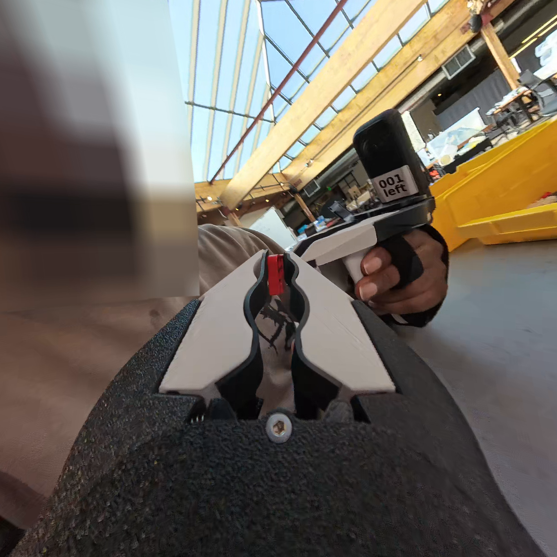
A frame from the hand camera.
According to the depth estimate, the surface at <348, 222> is 230 millimetres from the camera.
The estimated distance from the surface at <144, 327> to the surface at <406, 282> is 277 millimetres.
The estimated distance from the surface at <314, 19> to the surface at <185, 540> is 7435 millimetres.
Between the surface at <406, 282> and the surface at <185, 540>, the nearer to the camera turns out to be the surface at <185, 540>.
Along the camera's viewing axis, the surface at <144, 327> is 272 millimetres out.
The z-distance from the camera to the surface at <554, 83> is 2529 millimetres.
